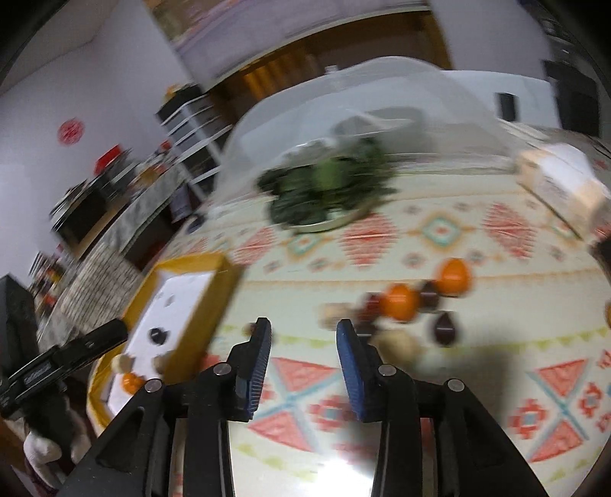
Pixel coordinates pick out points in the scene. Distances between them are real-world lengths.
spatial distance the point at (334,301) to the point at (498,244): 20 centimeters
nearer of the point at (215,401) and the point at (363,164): the point at (215,401)
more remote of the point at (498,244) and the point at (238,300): the point at (238,300)
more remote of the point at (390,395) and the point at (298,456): the point at (298,456)
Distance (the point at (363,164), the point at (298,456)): 35 centimeters
